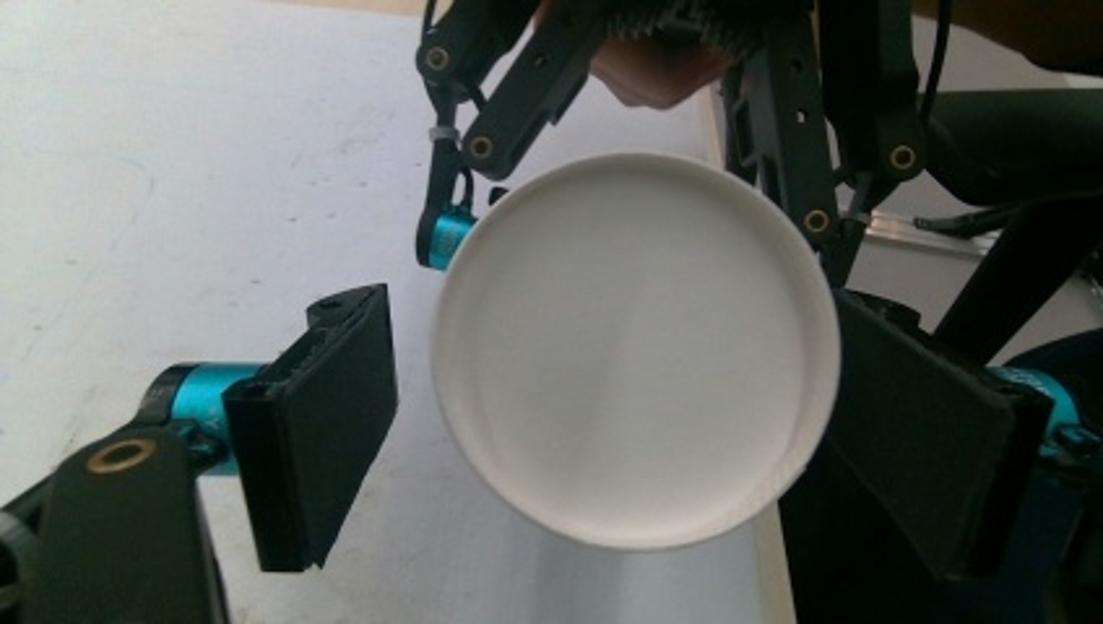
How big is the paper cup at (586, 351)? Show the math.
Real span ≈ 5.8 cm
Edges: (435, 351), (838, 351)
Span in pixels = 838 - 435 = 403 px
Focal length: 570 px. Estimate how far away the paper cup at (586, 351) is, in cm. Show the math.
Distance from the camera = focal length · real span / span in pixels = 570 · 5.8 / 403 = 8.2 cm
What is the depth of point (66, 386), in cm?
22.7
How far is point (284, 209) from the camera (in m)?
0.294
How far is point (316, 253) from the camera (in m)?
0.278
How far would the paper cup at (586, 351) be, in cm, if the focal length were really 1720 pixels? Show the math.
Distance from the camera = focal length · real span / span in pixels = 1720 · 5.8 / 403 = 24.8 cm
